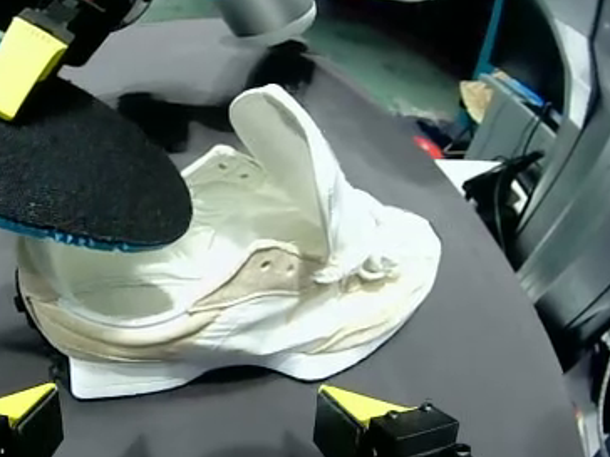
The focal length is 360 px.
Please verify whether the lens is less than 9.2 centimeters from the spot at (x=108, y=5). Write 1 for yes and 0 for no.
0
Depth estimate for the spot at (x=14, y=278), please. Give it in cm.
It's roughly 21.2 centimeters from the lens.
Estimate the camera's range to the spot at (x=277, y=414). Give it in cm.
Close to 20.2 centimeters.
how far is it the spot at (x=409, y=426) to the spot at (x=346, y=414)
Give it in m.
That's roughly 0.023 meters.
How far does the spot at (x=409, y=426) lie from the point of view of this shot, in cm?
The depth is 7.6 centimeters.
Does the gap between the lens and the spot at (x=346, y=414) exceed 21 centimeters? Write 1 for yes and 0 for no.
0
